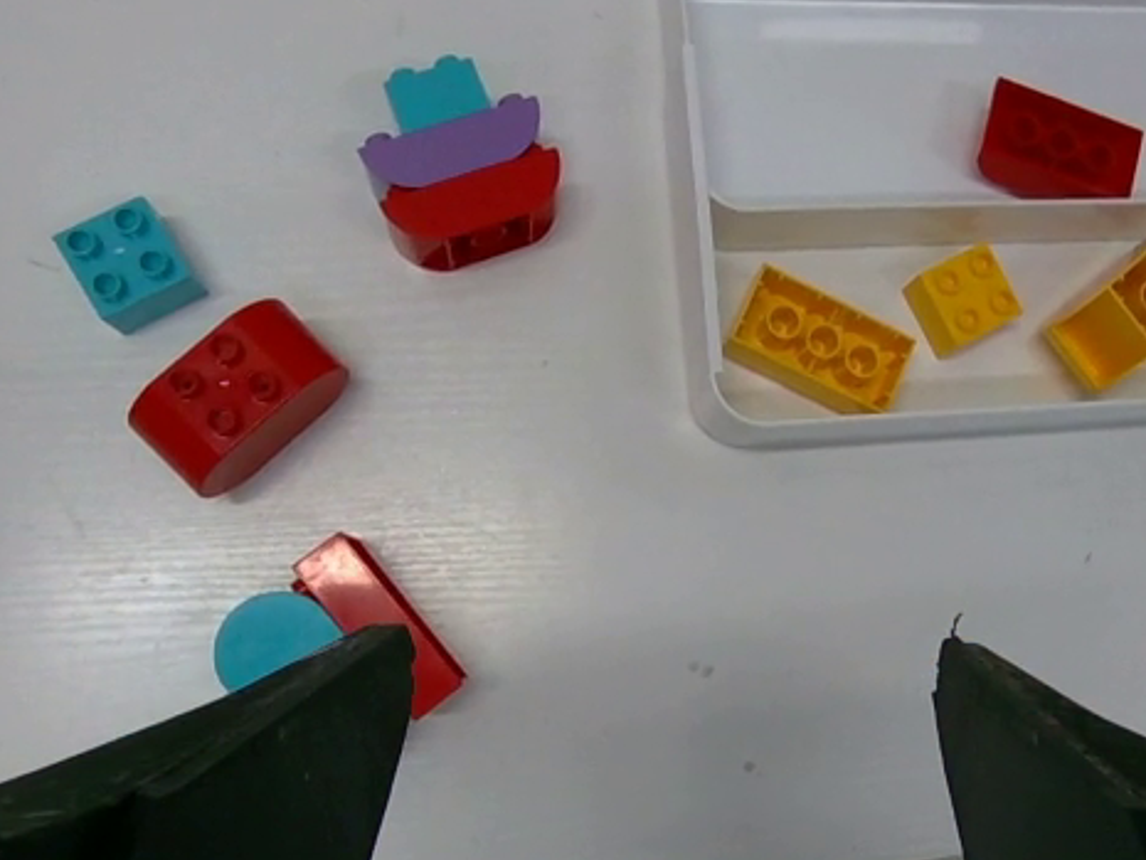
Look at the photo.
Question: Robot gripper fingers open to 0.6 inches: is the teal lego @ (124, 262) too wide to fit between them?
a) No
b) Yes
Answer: b

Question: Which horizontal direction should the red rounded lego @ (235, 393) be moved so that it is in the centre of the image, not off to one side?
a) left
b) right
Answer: b

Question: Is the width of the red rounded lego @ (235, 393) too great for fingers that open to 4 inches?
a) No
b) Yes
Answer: a

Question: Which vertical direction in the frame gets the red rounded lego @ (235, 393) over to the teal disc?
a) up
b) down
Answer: b

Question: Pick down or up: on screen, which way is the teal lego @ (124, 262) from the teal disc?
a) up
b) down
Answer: a

